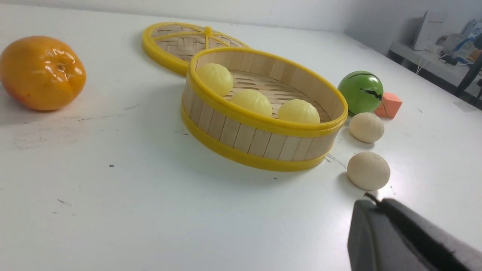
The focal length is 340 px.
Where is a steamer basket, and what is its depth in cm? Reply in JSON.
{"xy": [268, 143], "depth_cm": 38.7}
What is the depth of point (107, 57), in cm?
52.7
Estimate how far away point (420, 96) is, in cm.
79.8
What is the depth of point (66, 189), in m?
0.302
